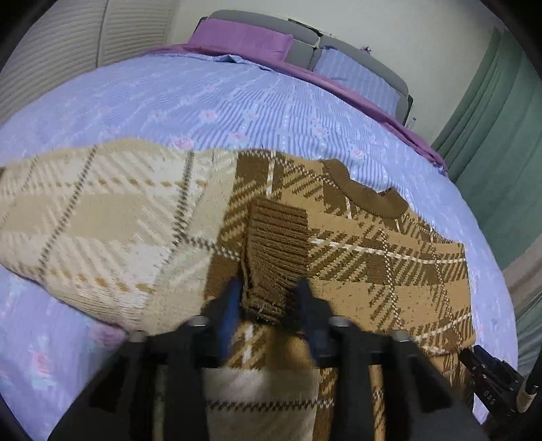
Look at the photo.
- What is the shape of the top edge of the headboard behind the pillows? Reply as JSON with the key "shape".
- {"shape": "curved"}
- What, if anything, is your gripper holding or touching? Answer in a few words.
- Apparently nothing; its jaws look empty.
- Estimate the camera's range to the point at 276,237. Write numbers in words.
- thirteen centimetres
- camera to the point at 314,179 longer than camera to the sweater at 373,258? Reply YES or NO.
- YES
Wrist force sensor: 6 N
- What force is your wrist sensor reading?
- My wrist force sensor reads 6 N.
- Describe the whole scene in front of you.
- A tan and dark patterned long-sleeved garment is spread out on a bed with a pale blue and purple floral cover. Pillows lean against a grey headboard at the far end, and a green curtain hangs on the right. Blurry dark gripper parts show at the bottom of the view.
